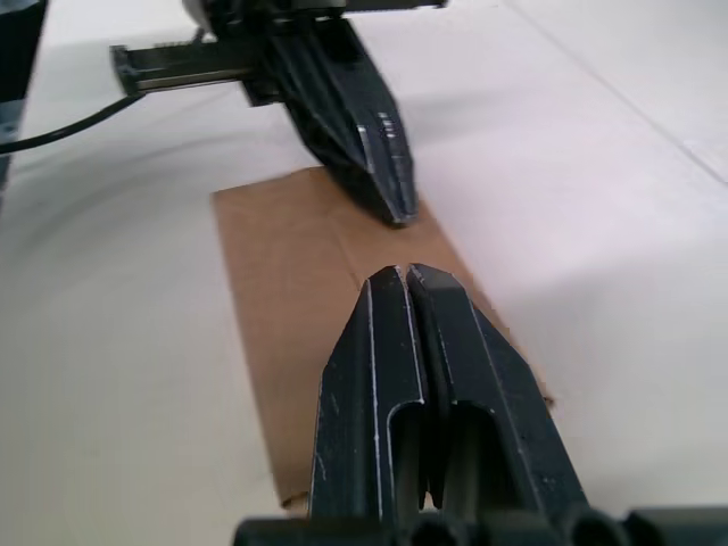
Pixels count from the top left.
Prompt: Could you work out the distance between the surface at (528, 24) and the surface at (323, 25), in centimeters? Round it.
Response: ~29 centimeters.

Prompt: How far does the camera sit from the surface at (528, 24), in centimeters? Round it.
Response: ~36 centimeters.

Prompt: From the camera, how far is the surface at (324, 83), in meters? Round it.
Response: ~0.13 meters.

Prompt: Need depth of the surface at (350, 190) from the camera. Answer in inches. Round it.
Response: ~5 inches.

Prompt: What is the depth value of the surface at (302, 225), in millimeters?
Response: ~130 millimeters.

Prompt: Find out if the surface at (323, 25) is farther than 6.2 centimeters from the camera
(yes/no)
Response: Yes.

